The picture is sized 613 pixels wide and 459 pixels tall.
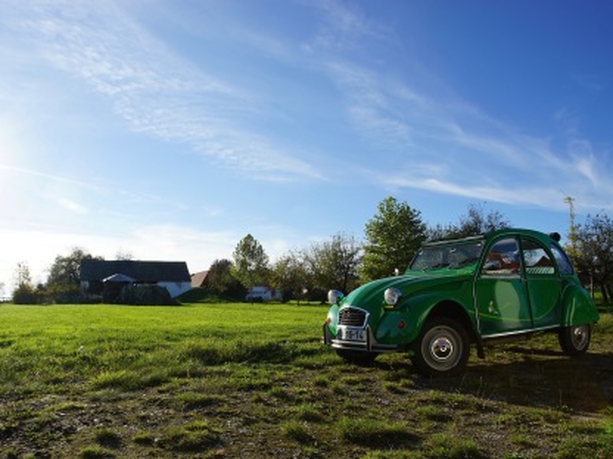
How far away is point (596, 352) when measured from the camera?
9.73 metres

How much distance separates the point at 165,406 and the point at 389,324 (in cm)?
322

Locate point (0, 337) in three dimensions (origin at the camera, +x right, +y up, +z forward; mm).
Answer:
(-8599, -3051, 13642)

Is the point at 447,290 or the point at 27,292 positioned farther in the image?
the point at 27,292

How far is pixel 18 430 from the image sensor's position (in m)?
4.76

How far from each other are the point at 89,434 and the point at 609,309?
36.3 m

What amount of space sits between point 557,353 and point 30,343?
38.7ft

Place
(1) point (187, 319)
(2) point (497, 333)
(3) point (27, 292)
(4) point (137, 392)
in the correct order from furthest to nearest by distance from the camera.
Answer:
(3) point (27, 292) > (1) point (187, 319) > (2) point (497, 333) > (4) point (137, 392)

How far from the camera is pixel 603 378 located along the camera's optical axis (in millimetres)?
7211

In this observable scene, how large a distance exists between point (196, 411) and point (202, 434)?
986 mm

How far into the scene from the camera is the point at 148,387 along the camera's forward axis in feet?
22.2

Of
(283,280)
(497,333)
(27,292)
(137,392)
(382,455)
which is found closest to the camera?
(382,455)

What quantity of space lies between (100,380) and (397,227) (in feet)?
113

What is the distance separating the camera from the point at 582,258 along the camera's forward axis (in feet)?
140

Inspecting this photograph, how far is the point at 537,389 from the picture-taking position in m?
6.58

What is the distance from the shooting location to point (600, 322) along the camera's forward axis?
519 inches

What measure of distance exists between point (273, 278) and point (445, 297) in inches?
2622

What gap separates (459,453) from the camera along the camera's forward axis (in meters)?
4.00

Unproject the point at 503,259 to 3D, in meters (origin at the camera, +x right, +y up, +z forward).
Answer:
(3.25, -0.50, 8.47)

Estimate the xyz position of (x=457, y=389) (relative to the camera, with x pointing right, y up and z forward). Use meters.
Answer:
(1.92, -2.04, 6.48)

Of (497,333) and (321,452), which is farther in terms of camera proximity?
(497,333)

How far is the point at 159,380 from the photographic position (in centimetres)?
717
